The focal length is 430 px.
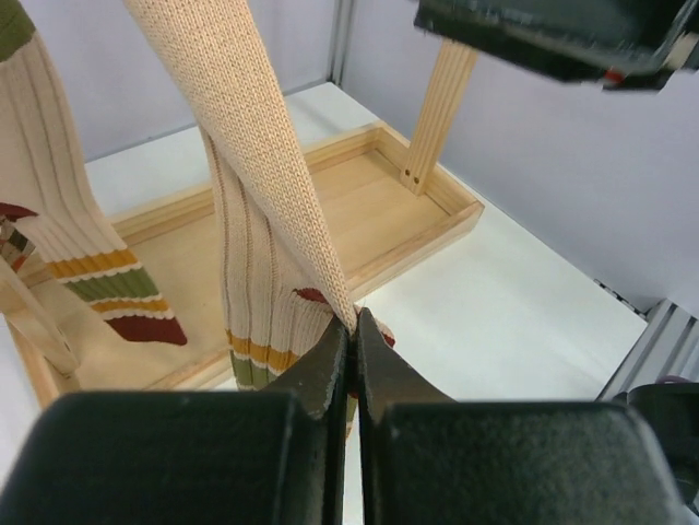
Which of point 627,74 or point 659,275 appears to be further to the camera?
point 659,275

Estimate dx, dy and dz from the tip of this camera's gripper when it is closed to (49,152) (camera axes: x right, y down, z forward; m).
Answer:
(-0.179, -0.085, 0.100)

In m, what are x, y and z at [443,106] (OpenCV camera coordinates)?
(0.117, -0.209, 0.564)

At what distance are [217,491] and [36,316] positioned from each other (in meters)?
0.425

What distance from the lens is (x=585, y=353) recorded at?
1.832 feet

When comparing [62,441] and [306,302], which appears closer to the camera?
[62,441]

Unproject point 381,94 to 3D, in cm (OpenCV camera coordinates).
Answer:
(5.2, -33.8, 84.9)

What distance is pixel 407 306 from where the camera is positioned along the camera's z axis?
0.559m

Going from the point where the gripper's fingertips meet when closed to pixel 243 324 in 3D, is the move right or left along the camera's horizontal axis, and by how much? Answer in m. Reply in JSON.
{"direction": "left", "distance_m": 0.047}

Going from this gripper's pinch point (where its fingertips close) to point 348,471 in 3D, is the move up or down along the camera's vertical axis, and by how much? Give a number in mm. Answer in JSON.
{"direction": "down", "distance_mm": 39}

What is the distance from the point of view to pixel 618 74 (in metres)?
0.164

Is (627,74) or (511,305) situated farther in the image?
(511,305)

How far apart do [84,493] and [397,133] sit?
2.345 ft

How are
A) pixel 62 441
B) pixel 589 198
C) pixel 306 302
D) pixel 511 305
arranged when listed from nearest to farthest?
pixel 62 441
pixel 306 302
pixel 511 305
pixel 589 198

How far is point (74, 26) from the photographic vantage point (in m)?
0.528

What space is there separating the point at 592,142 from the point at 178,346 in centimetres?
61.4

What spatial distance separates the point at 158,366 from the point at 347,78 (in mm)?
694

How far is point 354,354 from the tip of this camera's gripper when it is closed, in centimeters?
4.2

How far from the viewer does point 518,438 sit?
1.29 inches

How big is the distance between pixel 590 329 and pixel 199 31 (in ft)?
2.011

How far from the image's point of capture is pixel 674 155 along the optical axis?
54.6 cm

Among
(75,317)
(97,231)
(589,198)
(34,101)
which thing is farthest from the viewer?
(589,198)

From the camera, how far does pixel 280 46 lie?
765mm

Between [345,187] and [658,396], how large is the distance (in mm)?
473

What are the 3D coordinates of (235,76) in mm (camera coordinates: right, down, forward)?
(-33, -52, 117)

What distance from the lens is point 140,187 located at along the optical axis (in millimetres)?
610

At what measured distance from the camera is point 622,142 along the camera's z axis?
0.582 metres
